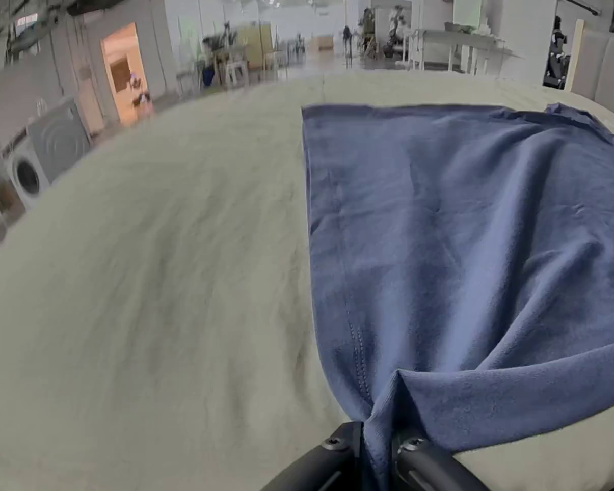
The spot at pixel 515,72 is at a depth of 223.4 cm.
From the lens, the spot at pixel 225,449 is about 10.3 cm away.
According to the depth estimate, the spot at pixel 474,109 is 37.3 cm from the camera.
